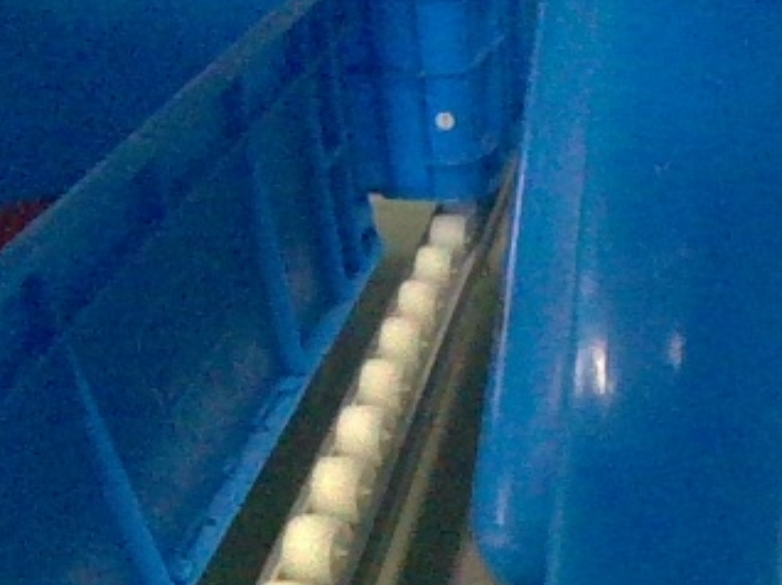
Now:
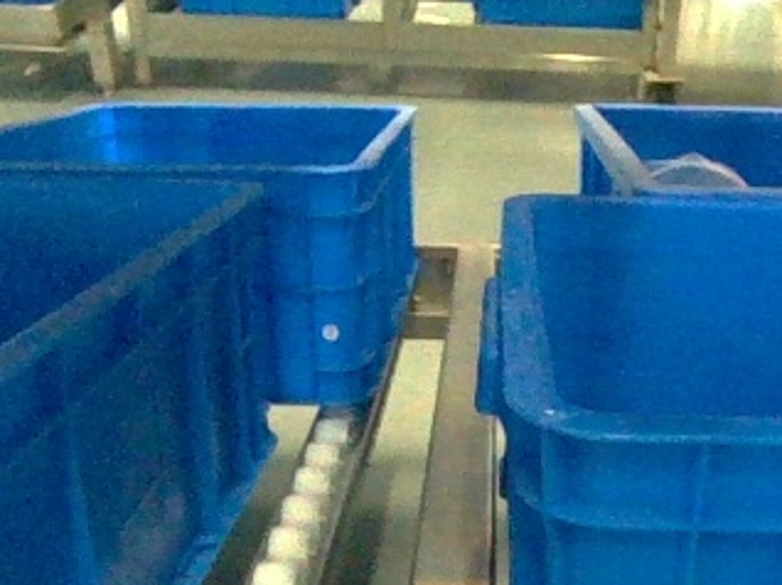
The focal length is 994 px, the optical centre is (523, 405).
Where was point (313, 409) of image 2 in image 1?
[429, 204]
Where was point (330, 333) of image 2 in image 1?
[445, 121]
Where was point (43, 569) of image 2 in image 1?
[56, 501]
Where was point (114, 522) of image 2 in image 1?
[157, 411]
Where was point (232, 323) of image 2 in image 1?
[312, 139]
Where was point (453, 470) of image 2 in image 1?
hidden
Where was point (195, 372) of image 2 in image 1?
[260, 213]
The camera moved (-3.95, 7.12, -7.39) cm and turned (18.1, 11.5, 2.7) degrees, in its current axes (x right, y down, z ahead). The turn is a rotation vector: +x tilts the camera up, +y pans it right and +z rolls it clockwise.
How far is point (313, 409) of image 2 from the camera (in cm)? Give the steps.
Same point in image 1: (429, 204)
Lens distortion: small
With the camera's turn undone = (429, 204) rotated by (-18.1, -11.5, -2.7) degrees = (220, 530)
Parallax in y = 530 - 409 = 121 px
Pixels from centre = 530 - 405 = 125 px
Depth = (focal length * move down - pixels from centre * move ahead) / parallax = (994 * 7.12 - 125 * (-7.39)) / 121 = (7077.28 - (-923.75)) / 121 = 8001.03 / 121 = 66.1 cm
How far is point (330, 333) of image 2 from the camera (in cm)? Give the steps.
Same point in image 1: (445, 121)
Lens distortion: small
With the camera's turn undone = (445, 121) rotated by (-18.1, -11.5, -2.7) degrees = (238, 448)
Parallax in y = 448 - 333 = 115 px
Pixels from centre = 448 - 405 = 43 px
Depth = (focal length * move down - pixels from centre * move ahead) / parallax = (994 * 7.12 - 43 * (-7.39)) / 115 = (7077.28 - (-317.77)) / 115 = 7395.05 / 115 = 64.3 cm
